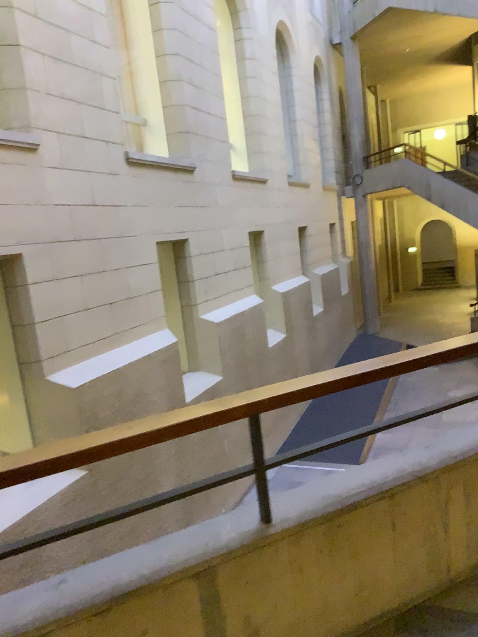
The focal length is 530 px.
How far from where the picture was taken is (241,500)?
1.83 meters

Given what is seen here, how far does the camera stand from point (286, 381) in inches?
71.8

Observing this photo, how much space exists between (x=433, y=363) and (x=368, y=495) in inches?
21.3

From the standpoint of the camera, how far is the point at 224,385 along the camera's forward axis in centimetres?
183

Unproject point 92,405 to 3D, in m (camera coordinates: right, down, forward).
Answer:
(-0.44, 0.28, 1.58)

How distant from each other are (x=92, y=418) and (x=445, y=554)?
1476mm

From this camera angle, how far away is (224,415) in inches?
64.3

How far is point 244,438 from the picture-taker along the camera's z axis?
1718mm

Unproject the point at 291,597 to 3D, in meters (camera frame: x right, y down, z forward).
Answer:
(0.18, 0.95, 1.76)

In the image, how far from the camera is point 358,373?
1.87m

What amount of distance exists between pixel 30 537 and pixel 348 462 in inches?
45.3

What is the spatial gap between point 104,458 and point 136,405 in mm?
205

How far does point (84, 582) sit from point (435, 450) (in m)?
1.39

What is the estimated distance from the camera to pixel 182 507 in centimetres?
174

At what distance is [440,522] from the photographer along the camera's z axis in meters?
2.04

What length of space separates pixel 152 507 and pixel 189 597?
287mm

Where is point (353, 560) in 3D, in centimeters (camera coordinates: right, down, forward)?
(41, 87, 186)

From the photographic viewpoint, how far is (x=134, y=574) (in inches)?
62.1
